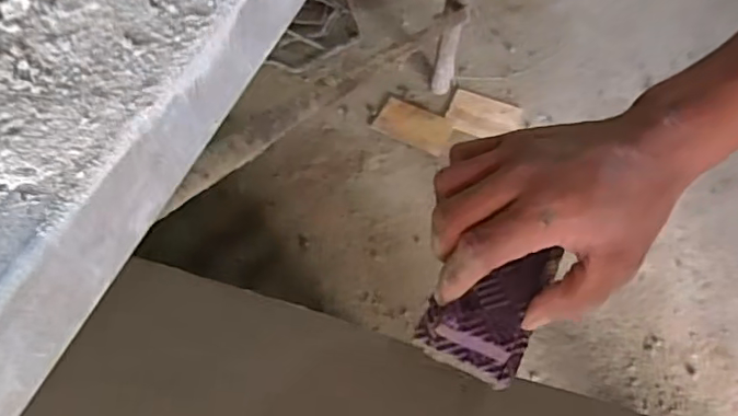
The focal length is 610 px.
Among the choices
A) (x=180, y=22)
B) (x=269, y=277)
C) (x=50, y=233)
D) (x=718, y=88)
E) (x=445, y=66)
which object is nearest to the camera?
(x=50, y=233)

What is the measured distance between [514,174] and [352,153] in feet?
3.24

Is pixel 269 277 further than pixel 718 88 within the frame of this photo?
Yes

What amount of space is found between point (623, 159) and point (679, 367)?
0.94 m

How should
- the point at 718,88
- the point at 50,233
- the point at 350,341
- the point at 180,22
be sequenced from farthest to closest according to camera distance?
the point at 350,341 > the point at 718,88 > the point at 180,22 > the point at 50,233

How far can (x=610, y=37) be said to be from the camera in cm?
150.2

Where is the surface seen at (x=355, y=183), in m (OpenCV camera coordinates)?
(-0.028, -0.051, 1.257)

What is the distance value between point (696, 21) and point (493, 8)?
1.745 feet

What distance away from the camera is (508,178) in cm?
31.9

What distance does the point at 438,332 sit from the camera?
0.34m

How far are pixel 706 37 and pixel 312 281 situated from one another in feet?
3.82

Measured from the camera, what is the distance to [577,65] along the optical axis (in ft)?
4.74

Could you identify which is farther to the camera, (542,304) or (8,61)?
(542,304)

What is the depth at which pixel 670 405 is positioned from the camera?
106.0 centimetres

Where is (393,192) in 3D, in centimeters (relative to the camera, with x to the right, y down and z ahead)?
(5.0, -3.2, 124.6)

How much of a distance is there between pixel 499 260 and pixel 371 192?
0.94m

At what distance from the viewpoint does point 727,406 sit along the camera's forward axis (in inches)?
41.88

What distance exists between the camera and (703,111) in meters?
0.32

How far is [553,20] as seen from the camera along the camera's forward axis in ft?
4.96

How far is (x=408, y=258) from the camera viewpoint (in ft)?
3.83

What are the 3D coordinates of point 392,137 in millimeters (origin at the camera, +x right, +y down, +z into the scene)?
(51, -152, 1316)

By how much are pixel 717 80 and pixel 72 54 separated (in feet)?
1.02
